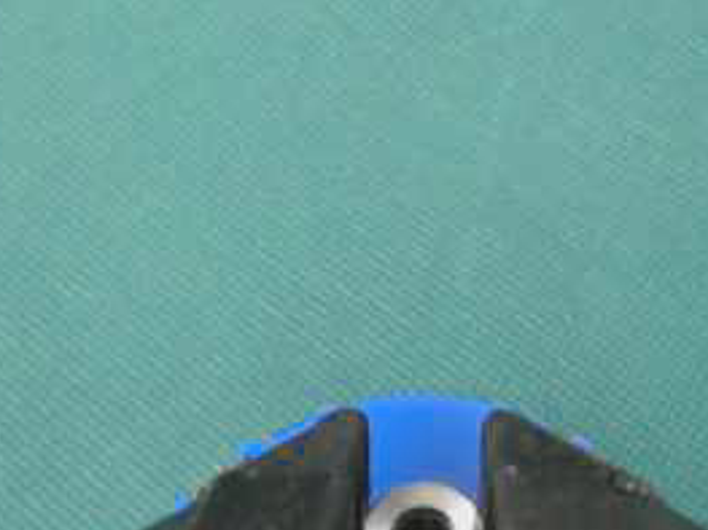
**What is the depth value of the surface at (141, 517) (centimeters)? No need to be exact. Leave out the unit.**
22

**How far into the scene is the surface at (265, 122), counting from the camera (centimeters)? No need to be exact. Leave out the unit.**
26

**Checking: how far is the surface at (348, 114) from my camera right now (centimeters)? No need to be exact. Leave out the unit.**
26

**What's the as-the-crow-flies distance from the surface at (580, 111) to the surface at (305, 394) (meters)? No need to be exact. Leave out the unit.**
0.06

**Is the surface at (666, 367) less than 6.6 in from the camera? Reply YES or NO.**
NO.

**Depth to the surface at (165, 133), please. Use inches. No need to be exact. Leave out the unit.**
10

